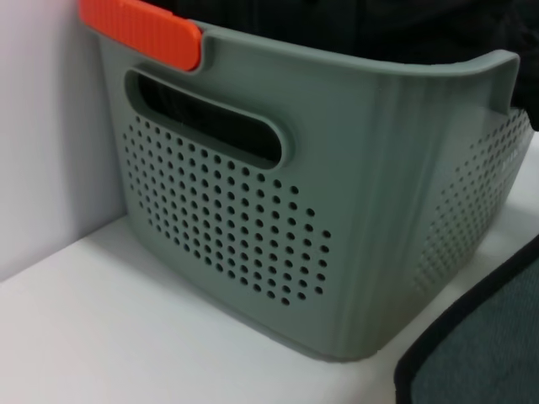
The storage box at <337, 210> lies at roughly 26.3 cm from the camera.
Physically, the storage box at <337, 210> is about 29.4 cm in length.
